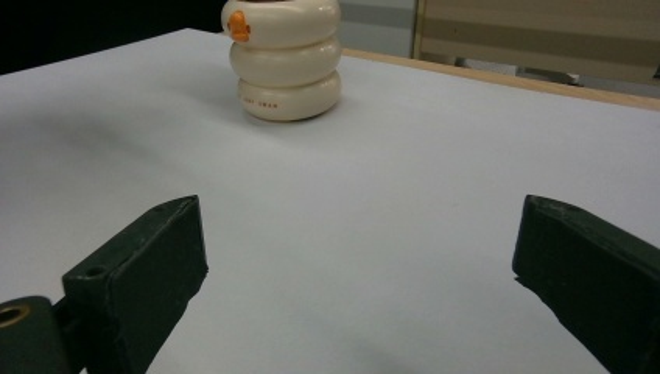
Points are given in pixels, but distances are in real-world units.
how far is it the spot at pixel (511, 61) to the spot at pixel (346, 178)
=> Approximately 133.5 cm.
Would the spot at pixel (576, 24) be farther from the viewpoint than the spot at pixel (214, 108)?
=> Yes.
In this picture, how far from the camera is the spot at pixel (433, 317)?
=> Estimated at 15.5 cm.
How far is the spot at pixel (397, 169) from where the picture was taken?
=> 24.9 cm from the camera.
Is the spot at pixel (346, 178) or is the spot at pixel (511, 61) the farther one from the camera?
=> The spot at pixel (511, 61) is farther.
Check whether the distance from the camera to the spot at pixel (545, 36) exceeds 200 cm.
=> No.
